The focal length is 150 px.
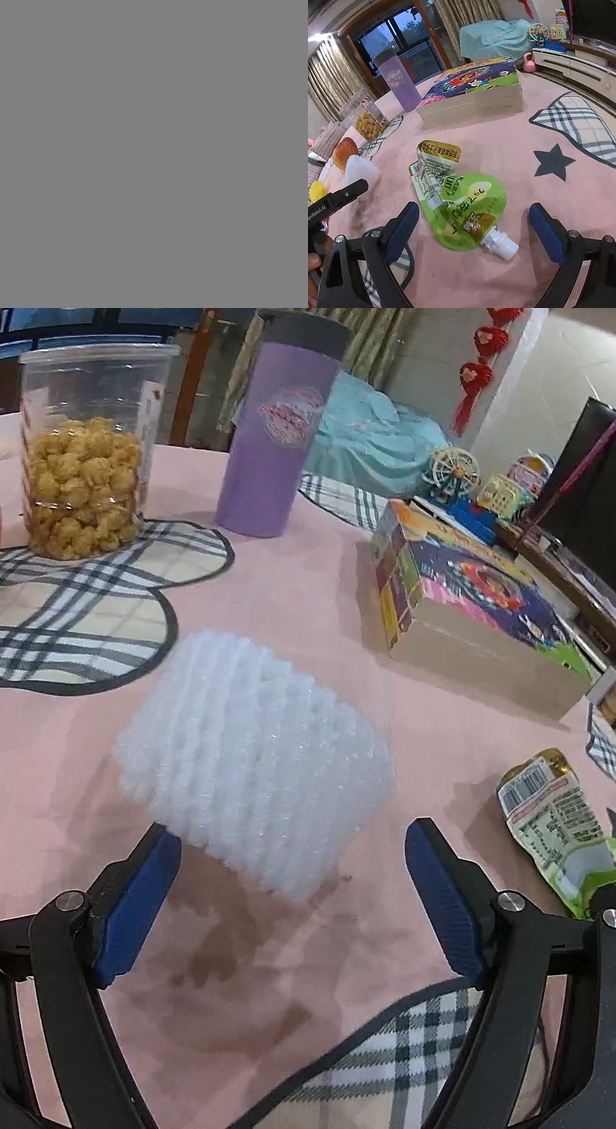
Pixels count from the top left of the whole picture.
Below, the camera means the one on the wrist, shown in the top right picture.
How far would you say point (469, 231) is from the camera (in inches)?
4.05

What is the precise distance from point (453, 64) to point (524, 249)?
276.1 centimetres

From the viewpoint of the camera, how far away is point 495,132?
184mm

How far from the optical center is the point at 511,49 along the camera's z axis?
1250 millimetres

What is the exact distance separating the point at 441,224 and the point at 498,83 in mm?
197

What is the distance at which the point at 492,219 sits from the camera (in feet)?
0.320

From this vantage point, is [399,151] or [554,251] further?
[399,151]

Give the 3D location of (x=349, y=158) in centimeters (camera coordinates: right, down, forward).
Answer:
(-19.5, 0.4, 19.6)

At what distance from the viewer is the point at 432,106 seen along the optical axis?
23.4 cm

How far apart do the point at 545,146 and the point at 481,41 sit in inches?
75.70

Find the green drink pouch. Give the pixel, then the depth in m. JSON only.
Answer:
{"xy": [460, 204], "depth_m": 0.105}

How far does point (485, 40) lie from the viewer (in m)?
1.388

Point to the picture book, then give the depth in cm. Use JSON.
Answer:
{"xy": [472, 95], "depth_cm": 20.4}

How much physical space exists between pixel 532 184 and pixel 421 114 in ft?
0.707

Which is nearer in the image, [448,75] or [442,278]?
[442,278]

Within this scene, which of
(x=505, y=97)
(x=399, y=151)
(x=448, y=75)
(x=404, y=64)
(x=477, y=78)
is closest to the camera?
(x=505, y=97)

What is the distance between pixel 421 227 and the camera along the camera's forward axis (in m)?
0.137

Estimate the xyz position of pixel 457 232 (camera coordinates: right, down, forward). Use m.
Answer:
(-0.005, 0.070, 0.117)

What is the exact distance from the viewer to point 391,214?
163 millimetres
